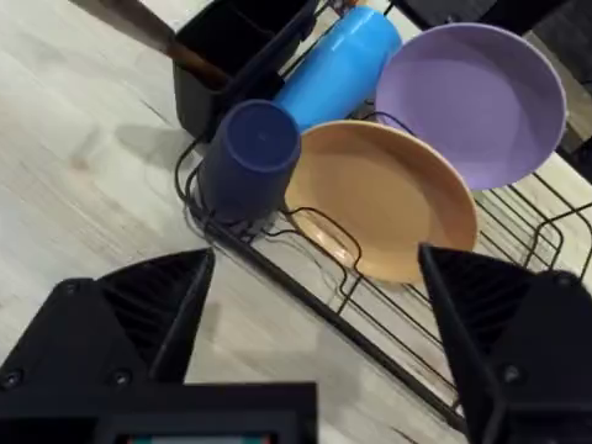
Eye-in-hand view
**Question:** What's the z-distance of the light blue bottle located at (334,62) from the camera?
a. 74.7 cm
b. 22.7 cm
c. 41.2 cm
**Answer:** c

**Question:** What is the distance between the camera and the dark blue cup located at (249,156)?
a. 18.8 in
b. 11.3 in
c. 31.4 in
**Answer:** b

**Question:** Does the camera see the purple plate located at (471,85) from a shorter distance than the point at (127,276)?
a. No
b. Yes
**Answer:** a

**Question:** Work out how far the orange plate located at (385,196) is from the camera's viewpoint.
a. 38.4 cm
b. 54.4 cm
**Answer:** a

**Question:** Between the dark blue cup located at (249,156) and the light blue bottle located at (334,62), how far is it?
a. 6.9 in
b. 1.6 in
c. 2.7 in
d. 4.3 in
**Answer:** a

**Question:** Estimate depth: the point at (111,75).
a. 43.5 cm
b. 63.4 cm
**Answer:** a

